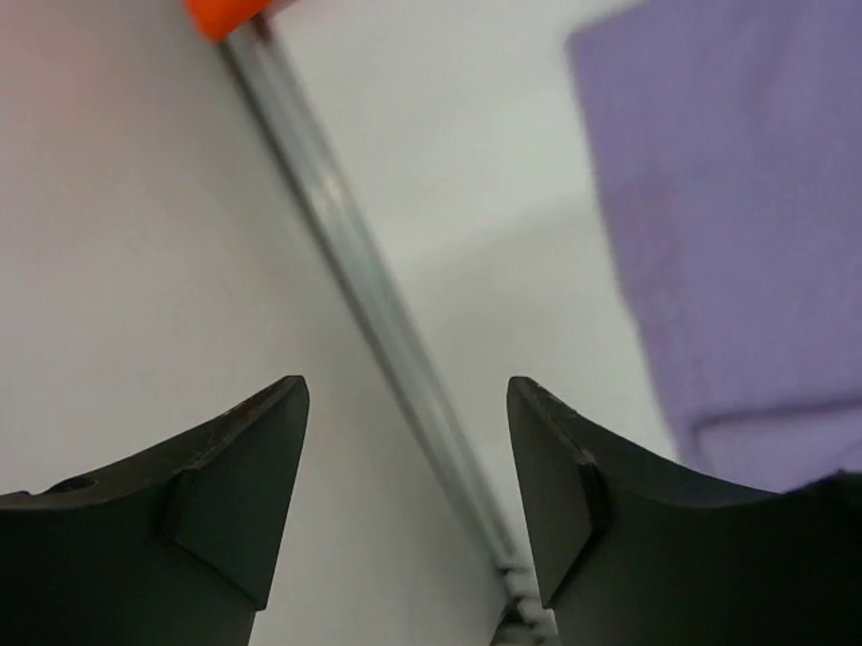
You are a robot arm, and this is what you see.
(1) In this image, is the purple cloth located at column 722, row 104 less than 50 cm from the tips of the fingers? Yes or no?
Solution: Yes.
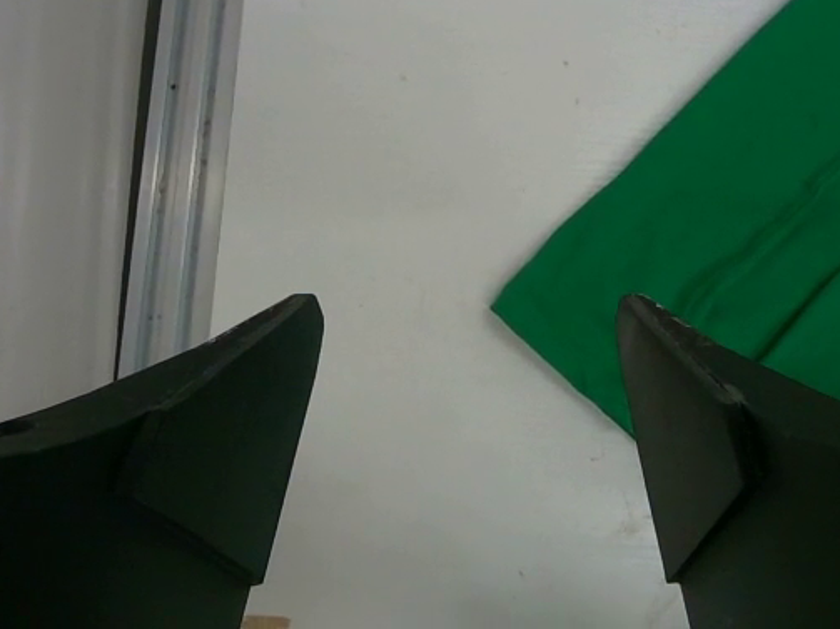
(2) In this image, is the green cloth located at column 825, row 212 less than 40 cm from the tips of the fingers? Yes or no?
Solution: Yes.
